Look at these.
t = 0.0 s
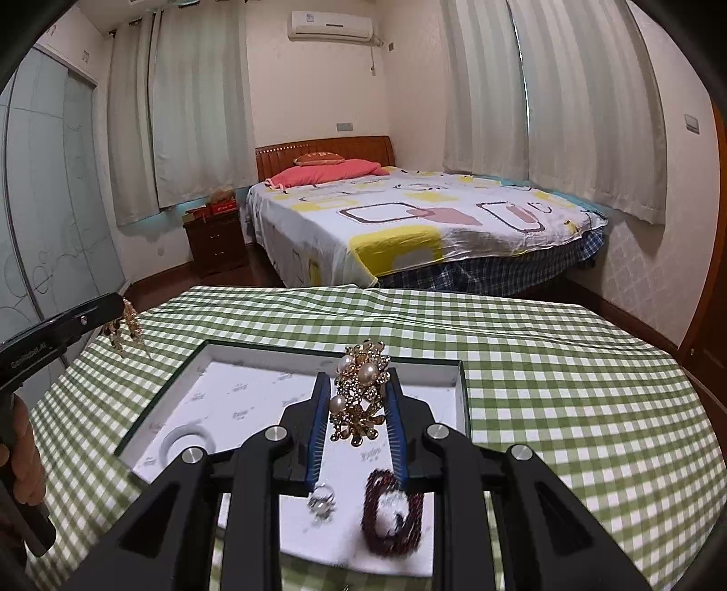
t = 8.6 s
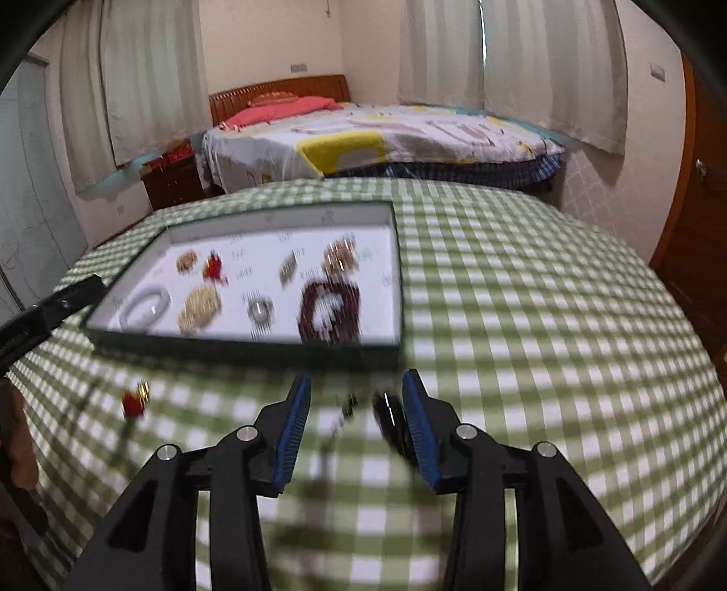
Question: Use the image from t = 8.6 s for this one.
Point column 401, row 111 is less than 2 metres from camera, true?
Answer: yes

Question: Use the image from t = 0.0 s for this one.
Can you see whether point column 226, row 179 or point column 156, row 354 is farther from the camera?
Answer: Point column 226, row 179 is further away.

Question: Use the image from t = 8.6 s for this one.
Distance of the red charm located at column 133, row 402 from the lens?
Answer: Roughly 0.16 metres from the viewpoint.

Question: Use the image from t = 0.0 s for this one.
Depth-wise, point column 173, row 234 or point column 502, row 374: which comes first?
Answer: I'd say point column 502, row 374.

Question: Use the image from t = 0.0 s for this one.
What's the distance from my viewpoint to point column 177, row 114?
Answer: It's 1.51 metres away.

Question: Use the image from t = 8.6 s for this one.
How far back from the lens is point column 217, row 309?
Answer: Close to 0.23 metres.

